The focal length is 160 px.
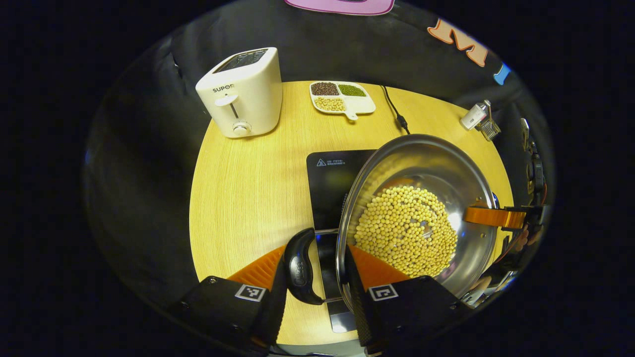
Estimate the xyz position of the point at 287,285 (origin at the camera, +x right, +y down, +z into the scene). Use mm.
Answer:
(-23, 91, 97)

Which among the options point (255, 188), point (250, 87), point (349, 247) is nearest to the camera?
point (349, 247)

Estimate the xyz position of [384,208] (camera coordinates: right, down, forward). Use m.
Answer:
(0.089, 0.041, 0.195)

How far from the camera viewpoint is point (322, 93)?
1.116ft

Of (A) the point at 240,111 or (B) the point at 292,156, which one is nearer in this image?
(A) the point at 240,111

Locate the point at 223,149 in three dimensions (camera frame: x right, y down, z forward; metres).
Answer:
(-0.197, -0.078, 0.286)

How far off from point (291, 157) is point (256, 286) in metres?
0.254

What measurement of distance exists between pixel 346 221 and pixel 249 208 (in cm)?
19.0

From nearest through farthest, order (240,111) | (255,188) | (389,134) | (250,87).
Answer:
(250,87) < (240,111) < (255,188) < (389,134)

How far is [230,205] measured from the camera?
24.9cm

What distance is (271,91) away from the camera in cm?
21.7

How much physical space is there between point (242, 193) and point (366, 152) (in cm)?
23.0

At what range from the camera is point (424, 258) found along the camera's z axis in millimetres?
171

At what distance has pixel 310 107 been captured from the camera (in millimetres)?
341

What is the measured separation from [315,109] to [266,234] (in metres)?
0.320

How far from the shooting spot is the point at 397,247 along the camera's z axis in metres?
0.178

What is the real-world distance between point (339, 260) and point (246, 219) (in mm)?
191

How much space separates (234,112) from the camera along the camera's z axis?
0.209 meters

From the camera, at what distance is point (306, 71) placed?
31.3 cm

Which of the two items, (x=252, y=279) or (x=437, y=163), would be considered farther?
(x=437, y=163)

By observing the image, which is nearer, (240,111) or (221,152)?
(240,111)

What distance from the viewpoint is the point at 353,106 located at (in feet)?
1.109

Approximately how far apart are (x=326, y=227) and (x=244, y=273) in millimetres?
144
